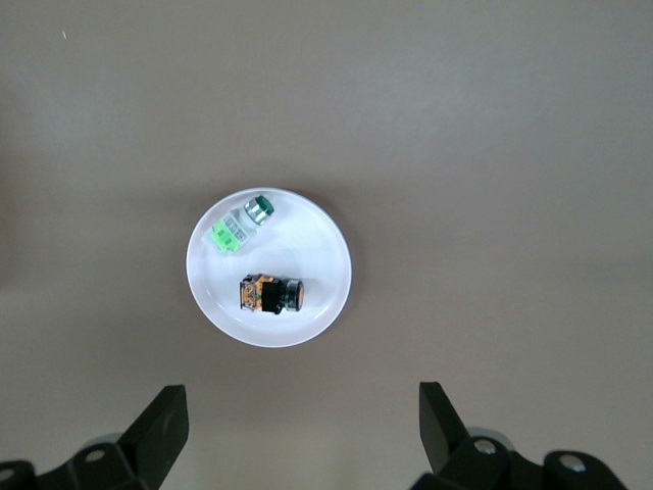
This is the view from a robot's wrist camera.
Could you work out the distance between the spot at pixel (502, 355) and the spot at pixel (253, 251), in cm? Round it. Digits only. 32
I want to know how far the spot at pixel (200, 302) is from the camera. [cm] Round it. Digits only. 45
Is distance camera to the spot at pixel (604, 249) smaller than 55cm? Yep
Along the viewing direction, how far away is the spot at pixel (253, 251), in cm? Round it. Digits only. 45
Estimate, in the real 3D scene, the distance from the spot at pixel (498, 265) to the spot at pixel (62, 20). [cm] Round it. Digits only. 53
